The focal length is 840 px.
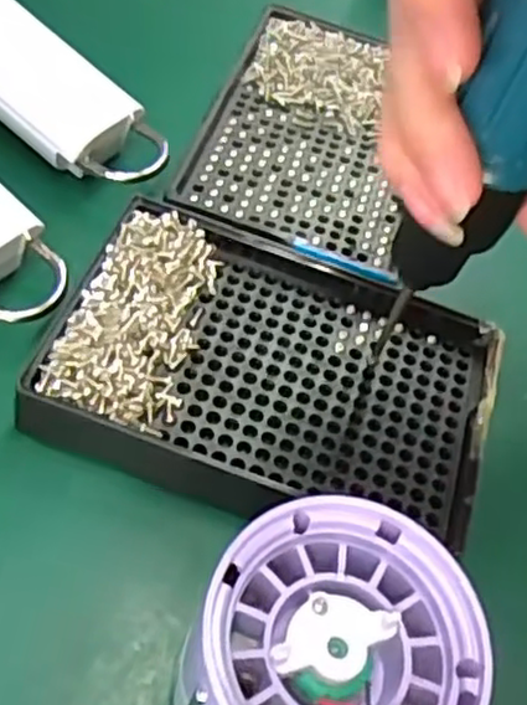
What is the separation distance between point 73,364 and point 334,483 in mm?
84

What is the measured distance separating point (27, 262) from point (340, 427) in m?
0.122

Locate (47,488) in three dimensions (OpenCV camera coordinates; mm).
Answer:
(-63, 39, 248)

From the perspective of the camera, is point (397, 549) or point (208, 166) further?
point (208, 166)

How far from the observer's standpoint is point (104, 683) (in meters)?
0.227

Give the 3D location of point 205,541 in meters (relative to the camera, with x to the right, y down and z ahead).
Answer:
(-0.017, 0.054, 0.248)

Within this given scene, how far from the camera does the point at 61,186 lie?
31.2 centimetres

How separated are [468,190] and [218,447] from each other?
0.109 metres

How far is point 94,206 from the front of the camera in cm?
31.3

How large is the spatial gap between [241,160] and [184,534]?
0.484 feet

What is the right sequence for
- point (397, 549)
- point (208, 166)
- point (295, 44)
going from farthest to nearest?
point (295, 44), point (208, 166), point (397, 549)

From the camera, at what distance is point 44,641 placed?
0.752ft

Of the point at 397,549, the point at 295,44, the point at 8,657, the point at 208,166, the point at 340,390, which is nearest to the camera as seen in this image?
the point at 397,549

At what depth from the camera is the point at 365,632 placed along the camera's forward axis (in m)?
0.194

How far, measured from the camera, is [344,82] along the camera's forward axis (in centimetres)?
35.0

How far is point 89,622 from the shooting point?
233mm

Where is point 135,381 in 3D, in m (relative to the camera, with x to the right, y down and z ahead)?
(-0.038, 0.008, 0.249)

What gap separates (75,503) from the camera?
247mm

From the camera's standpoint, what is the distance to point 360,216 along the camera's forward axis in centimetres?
31.5

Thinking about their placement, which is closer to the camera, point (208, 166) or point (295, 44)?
point (208, 166)

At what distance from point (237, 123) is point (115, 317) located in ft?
0.384
